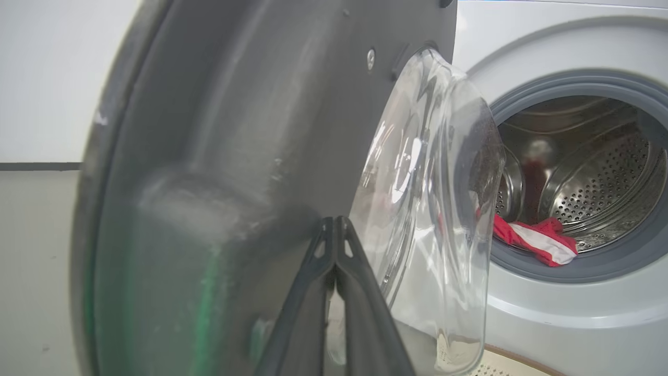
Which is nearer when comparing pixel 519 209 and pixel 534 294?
pixel 534 294

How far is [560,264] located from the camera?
17.14 inches

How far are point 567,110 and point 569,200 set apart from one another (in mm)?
235

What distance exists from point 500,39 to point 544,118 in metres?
0.343

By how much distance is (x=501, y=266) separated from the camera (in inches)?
18.74

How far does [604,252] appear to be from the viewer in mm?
401

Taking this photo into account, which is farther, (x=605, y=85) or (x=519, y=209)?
(x=519, y=209)

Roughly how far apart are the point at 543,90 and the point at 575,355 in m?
0.462

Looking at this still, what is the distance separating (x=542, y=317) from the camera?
1.459 ft

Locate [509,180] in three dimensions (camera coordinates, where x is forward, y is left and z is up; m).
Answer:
(0.679, -0.481, 0.008)

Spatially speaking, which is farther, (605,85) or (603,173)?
(603,173)

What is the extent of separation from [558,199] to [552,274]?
1.054 feet

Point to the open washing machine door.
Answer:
(235, 130)

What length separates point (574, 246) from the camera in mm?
442

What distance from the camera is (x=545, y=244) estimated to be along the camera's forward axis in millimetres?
465

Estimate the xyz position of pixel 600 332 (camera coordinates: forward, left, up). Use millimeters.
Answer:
(391, -444, -244)

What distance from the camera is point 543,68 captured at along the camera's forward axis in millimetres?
358

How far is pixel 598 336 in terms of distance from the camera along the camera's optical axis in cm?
39.4
